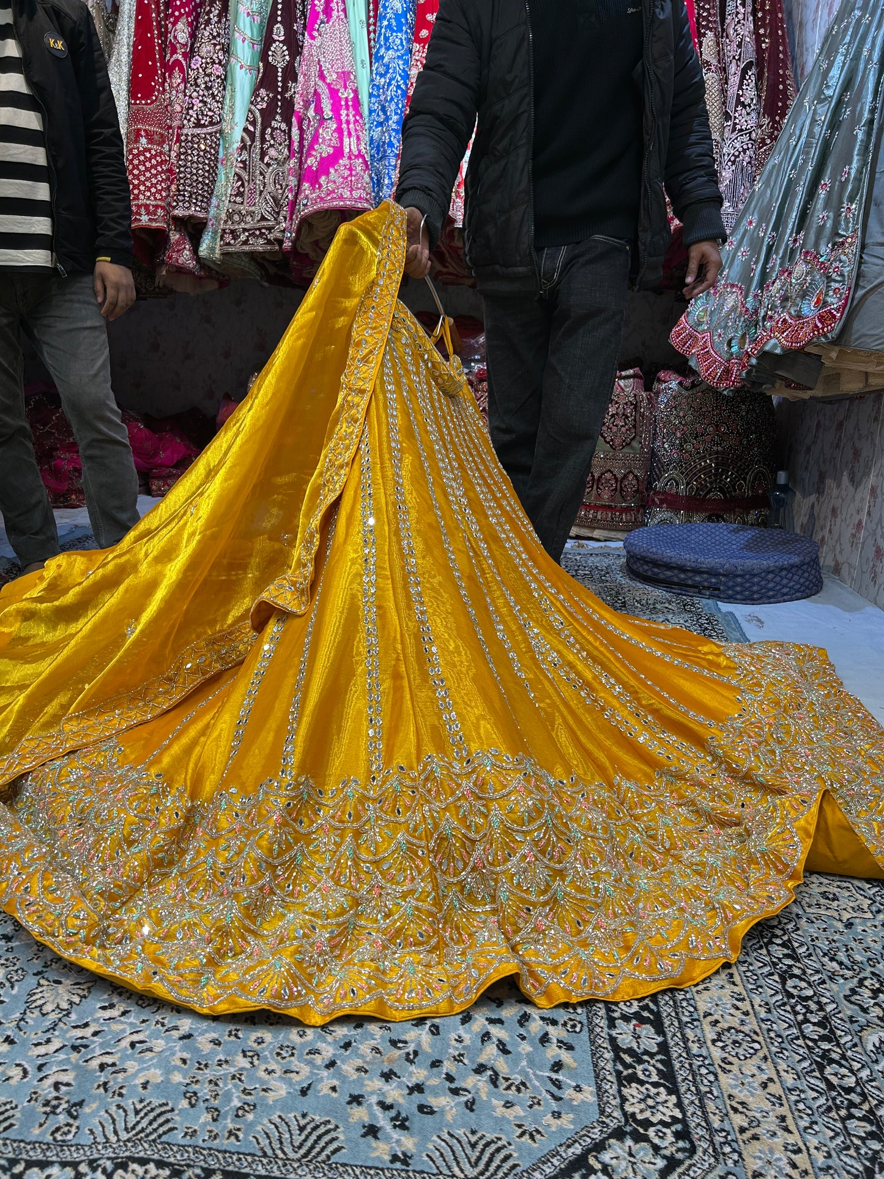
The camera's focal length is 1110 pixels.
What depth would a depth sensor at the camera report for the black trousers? 250 cm
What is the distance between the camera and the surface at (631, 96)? 239 cm
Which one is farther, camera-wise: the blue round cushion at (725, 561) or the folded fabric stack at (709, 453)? the folded fabric stack
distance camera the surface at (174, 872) 174 cm
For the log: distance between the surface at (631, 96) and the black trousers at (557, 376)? 61 cm
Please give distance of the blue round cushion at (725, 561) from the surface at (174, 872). 193 cm
